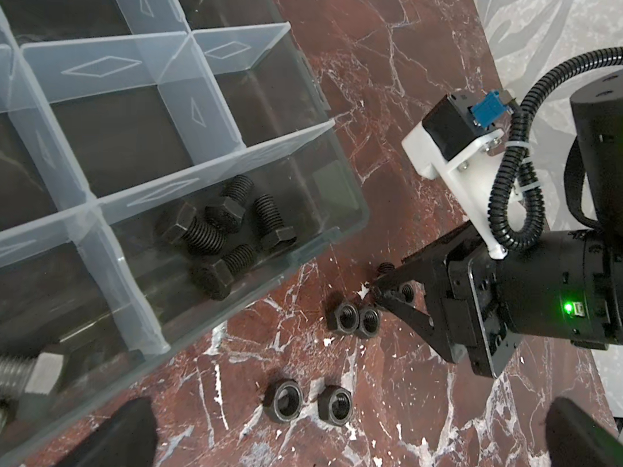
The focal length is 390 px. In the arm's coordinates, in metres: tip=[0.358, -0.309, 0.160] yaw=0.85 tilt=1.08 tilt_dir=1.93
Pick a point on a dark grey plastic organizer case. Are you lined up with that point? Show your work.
Dark grey plastic organizer case: pixel (105, 110)
Spot straight below the gripper: (158, 409)
Offset right in the picture ≈ -0.056 m
Offset up in the picture ≈ 0.140 m
Picture right, in the arm's axes = (cos(yaw), sin(yaw)) = (cos(0.85), sin(0.85)) = (0.660, 0.751)
Picture up, in the arm's axes = (-sin(yaw), cos(yaw)) = (-0.751, 0.660)
Move = offset right × picture right + offset up × picture up = -0.056 × (0.660, 0.751) + 0.140 × (-0.751, 0.660) = (-0.142, 0.050) m
Target = tip + move = (0.358, -0.309) + (-0.142, 0.050) = (0.216, -0.259) m
Length of the move = √((-0.142)² + 0.050²) = 0.151 m
Lined up (within 0.02 m)? 0.151 ≥ 0.02, so no
